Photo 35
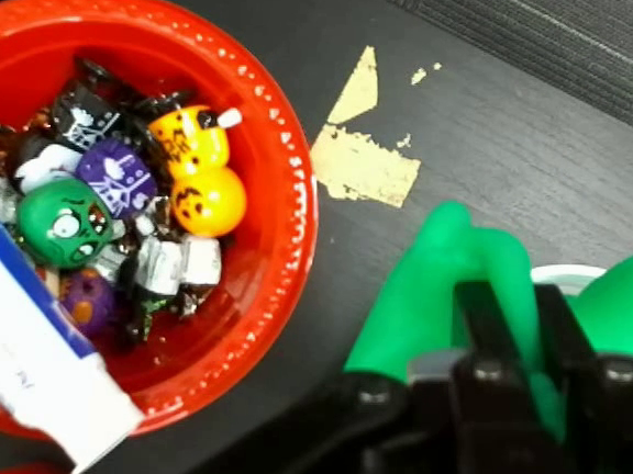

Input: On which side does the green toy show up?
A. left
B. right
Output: A
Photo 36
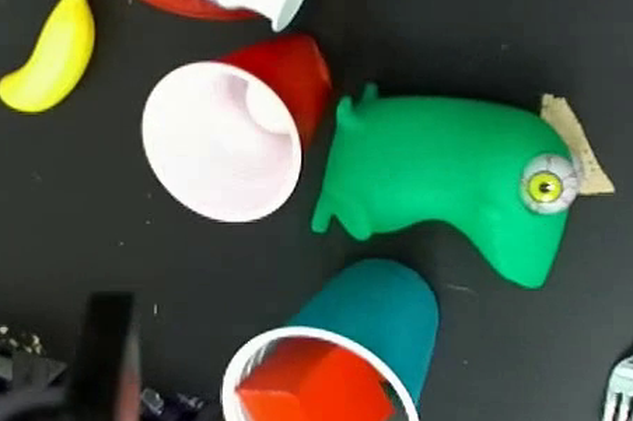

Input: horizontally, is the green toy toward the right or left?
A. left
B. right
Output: B
